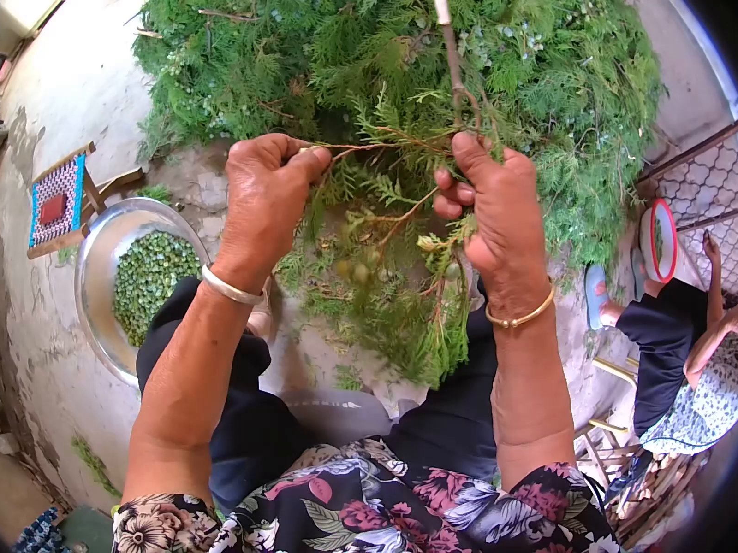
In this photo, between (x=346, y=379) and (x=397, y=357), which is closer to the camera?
(x=397, y=357)

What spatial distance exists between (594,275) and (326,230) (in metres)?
0.868

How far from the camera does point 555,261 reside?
2.495 feet

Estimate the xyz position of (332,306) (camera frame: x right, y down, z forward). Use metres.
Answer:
(-0.087, 0.072, 0.678)

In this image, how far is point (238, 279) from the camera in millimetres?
180

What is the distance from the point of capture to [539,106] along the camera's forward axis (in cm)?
41.4

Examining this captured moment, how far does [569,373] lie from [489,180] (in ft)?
3.222

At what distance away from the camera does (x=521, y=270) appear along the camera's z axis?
0.172m

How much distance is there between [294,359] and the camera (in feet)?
2.209

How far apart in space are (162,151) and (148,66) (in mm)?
285

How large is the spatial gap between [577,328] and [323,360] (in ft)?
2.749

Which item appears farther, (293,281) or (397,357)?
(293,281)

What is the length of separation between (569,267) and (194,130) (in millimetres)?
1211

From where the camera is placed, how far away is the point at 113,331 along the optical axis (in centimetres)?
53.3

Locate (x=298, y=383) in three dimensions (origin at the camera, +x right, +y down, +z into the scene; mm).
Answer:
(-176, 276, 679)

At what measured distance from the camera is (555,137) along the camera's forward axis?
16.53 inches

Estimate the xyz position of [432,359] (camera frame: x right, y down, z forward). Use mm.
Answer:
(69, 88, 289)

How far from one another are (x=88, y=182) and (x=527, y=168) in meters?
0.890

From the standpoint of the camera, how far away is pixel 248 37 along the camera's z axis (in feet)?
1.234

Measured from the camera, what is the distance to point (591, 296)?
73.7 centimetres
